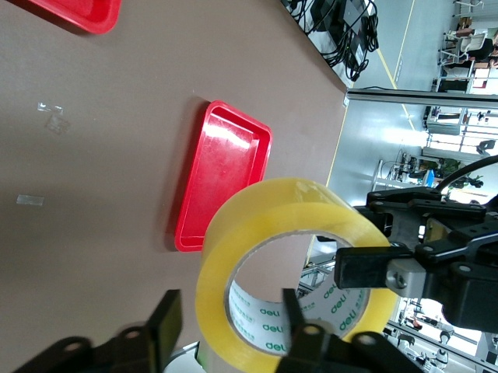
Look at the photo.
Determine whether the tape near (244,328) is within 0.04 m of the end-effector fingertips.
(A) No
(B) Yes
(A) No
